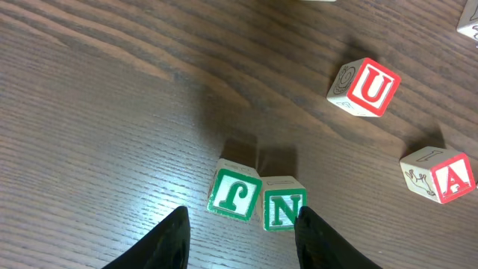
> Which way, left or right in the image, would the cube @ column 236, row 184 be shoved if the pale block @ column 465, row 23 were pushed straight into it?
left
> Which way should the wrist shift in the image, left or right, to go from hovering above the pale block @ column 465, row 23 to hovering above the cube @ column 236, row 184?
left
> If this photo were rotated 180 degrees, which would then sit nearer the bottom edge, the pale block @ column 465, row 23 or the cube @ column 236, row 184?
the pale block
